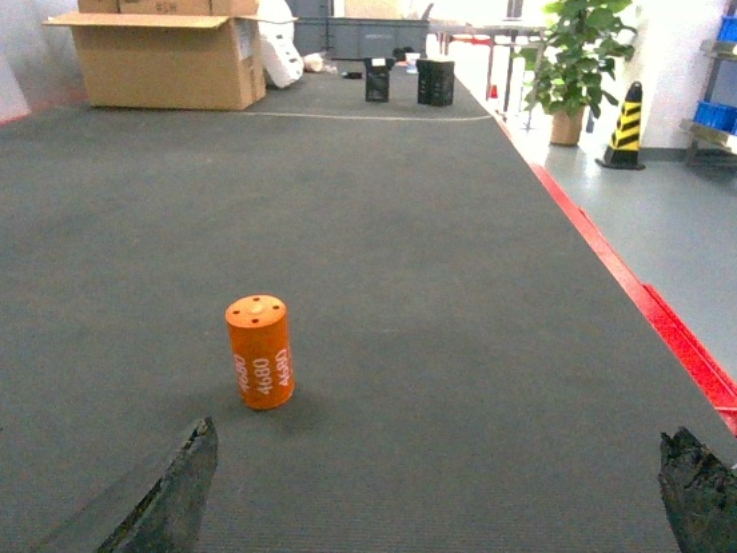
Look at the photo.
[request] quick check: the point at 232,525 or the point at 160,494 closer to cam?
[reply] Going with the point at 160,494.
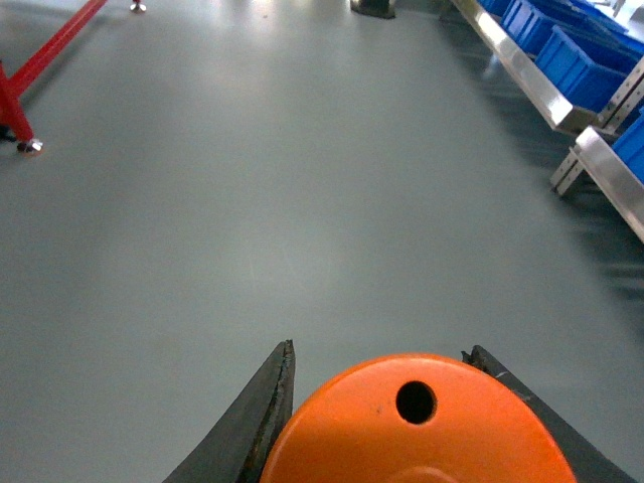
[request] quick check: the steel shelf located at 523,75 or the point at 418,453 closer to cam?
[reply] Going with the point at 418,453.
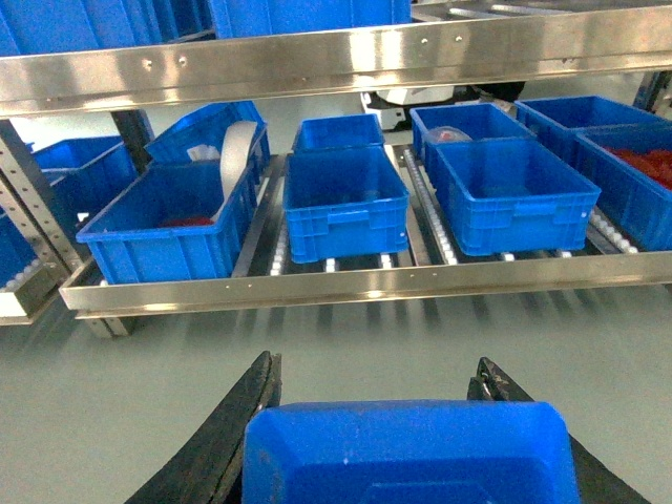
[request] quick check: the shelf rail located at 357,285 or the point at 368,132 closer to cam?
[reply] Going with the shelf rail located at 357,285.
